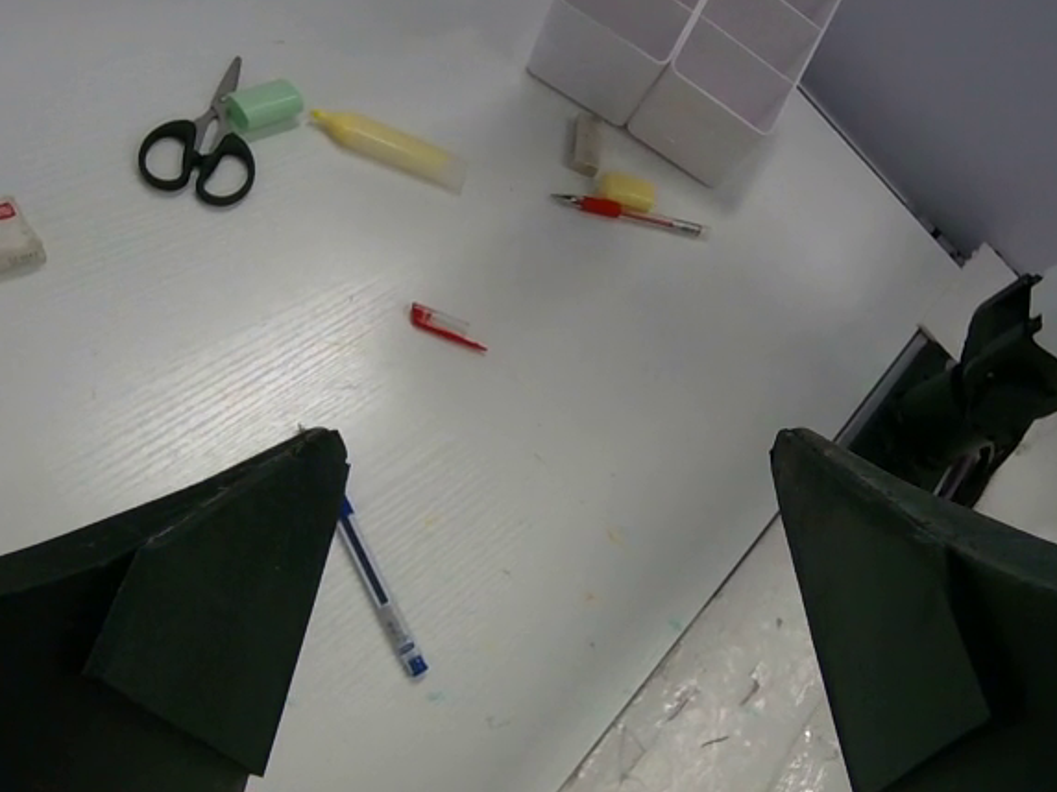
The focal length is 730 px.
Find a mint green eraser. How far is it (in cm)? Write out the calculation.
Location: (274, 102)
Edge pixels: (227, 114), (299, 96)
Size in the image = sqrt((299 - 227)^2 + (114 - 96)^2) = 74 px
Real size ≈ 4.3 cm
Distance from the camera = focal length * real size / size in the image = 730 * 4.3 / 74 = 42.4 cm
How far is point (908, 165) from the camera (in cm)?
76.4
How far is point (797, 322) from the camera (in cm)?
57.3
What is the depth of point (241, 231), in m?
0.402
